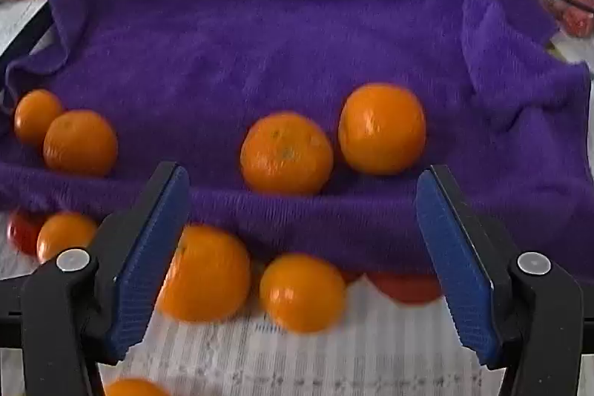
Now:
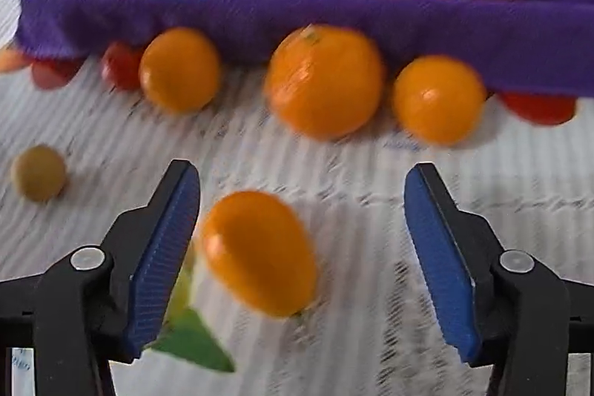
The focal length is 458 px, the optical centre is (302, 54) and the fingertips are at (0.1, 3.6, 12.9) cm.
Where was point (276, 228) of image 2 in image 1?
out of view
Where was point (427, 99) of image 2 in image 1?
[288, 298]
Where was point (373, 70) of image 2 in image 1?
[239, 270]
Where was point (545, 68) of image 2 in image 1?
[415, 254]
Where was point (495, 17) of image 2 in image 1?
[363, 216]
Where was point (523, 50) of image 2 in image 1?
[390, 242]
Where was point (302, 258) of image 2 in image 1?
out of view
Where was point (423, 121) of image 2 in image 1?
[286, 315]
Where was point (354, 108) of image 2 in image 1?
[222, 304]
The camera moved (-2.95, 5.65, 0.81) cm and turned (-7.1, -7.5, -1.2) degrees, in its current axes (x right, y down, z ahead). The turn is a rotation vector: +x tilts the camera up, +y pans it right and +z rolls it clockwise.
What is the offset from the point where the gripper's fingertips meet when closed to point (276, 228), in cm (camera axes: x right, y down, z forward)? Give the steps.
Same point in image 1: out of view, so can't triangulate
Estimated depth ≈ 12.6 cm
Right of the camera ≈ -0.8 cm
Down from the camera ≈ 5.0 cm
Offset = (right, down, depth) − fingertips = (-0.8, 5.0, 12.6) − (0.1, 3.6, 12.9) = (-0.9, 1.4, -0.3) cm
If I closed now, would that point be between the fingertips? maybe
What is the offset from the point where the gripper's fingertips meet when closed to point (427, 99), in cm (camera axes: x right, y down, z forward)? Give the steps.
Same point in image 1: (288, 298)
Lens distortion: too large to triangulate
Estimated depth ≈ 15.4 cm
Right of the camera = (x − centre x) × depth / focal length = (427 − 302) × 15.4 / 458 = 4.2 cm
Down from the camera = (y − centre y) × depth / focal length = (99 − 54) × 15.4 / 458 = 1.5 cm
Offset = (right, down, depth) − fingertips = (4.2, 1.5, 15.4) − (0.1, 3.6, 12.9) = (4.1, -2.1, 2.5) cm
If I closed now, would that point be between the fingertips? no
